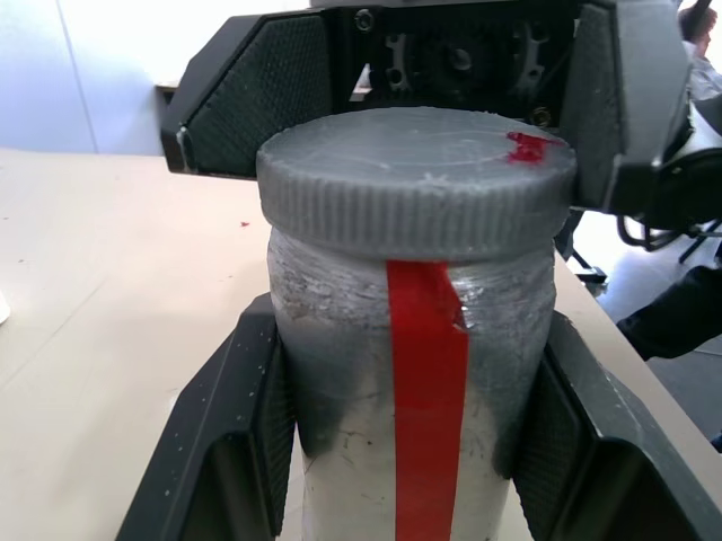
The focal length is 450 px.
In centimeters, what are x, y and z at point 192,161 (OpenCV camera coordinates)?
(-2.3, -1.5, 6.1)

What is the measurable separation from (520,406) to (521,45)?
0.080 m

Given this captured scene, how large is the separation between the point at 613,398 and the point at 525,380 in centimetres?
1.2

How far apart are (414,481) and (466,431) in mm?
13

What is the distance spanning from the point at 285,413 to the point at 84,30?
99.0 centimetres

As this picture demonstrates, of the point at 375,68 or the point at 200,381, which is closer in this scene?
the point at 200,381

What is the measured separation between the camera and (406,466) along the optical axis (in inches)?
2.68

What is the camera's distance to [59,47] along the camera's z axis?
0.751 meters

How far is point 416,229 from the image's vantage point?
0.178 ft

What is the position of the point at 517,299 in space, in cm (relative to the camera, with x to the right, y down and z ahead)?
(2.1, 0.4, 6.1)

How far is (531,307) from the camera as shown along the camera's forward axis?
0.063m

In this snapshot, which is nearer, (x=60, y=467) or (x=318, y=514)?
(x=318, y=514)

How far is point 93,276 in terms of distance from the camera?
351 mm

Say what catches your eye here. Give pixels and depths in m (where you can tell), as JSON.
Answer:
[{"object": "lid", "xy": [419, 179]}, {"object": "jar", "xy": [412, 372], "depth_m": 0.060}]

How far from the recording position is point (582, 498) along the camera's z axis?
0.061 m

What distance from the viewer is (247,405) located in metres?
0.061

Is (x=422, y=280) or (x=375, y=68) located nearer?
(x=422, y=280)

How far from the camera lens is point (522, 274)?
0.061 m
